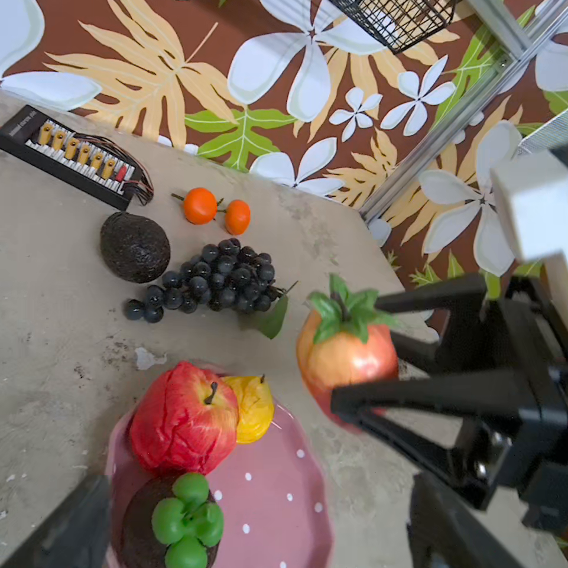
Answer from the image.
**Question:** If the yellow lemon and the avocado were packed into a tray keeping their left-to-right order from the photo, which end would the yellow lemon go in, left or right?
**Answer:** right

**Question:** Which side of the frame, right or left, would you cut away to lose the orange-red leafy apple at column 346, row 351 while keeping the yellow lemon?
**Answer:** right

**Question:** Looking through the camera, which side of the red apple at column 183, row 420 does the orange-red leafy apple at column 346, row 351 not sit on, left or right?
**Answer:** left

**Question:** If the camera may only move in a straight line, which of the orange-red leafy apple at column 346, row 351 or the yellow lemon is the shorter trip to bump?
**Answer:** the orange-red leafy apple

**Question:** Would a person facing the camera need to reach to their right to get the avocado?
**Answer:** yes

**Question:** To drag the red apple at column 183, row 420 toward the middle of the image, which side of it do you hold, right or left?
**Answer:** right

